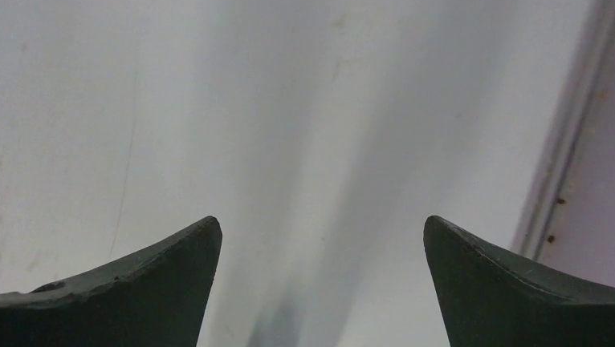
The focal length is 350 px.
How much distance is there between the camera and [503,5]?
35.8cm

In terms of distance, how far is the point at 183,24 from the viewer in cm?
35.8

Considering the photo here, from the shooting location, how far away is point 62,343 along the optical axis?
0.201ft

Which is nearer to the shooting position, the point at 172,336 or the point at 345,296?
the point at 172,336

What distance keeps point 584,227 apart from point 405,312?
22.6 cm

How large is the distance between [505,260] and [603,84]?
0.42 metres

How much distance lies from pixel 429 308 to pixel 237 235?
23.2cm

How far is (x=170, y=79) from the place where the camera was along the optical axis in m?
0.36

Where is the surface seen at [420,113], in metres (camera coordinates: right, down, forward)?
(0.121, -0.065, 0.367)

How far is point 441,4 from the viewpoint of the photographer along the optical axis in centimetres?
35.8

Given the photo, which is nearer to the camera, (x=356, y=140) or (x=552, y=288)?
(x=552, y=288)

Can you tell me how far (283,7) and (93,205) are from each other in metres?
0.29

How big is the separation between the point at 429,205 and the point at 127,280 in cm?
34.2

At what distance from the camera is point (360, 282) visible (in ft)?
1.25

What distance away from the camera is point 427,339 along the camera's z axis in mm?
389

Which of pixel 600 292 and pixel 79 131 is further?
pixel 79 131

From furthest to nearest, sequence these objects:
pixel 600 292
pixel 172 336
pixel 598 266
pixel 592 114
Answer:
pixel 592 114
pixel 598 266
pixel 172 336
pixel 600 292

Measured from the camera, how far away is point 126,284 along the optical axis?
0.08 m

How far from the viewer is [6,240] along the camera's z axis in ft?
1.23

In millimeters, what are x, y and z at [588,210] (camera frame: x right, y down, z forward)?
(320, 42, 375)

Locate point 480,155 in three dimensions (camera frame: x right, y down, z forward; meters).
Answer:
(0.190, -0.020, 0.371)

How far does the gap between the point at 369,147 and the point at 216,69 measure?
179mm

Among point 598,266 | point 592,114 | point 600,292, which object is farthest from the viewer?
point 592,114
